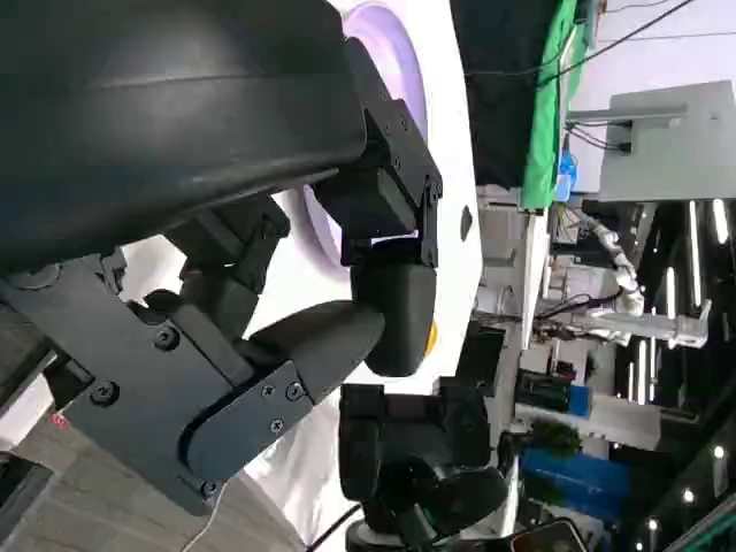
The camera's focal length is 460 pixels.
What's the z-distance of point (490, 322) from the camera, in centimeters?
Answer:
~259.2 cm.
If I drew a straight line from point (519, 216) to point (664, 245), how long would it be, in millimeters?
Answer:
~4092 mm.
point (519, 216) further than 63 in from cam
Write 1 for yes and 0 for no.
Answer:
0
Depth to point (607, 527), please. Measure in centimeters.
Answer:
~422.1 cm.
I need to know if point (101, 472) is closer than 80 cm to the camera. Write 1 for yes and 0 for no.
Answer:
0
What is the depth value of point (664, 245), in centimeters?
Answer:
~441.0 cm.
